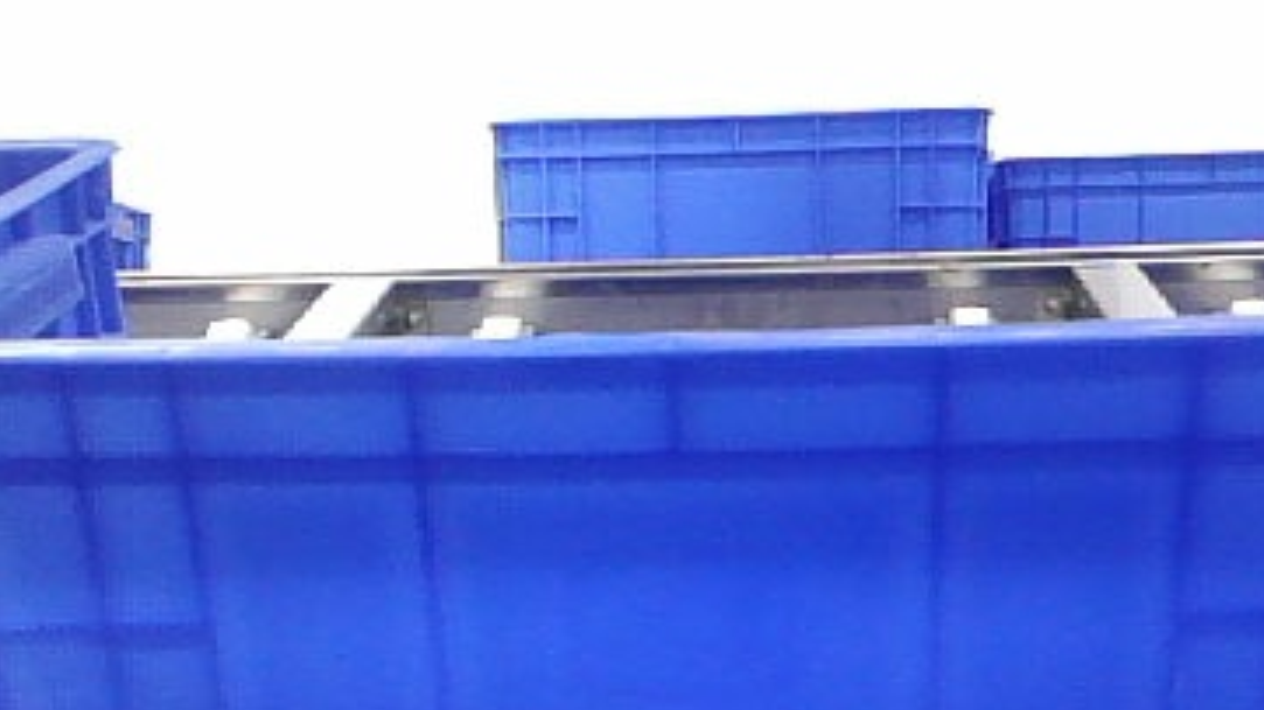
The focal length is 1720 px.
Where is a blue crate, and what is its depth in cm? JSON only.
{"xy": [887, 176], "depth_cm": 149.9}
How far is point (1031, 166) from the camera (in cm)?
184.0
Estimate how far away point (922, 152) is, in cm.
149.4
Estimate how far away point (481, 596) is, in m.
0.477
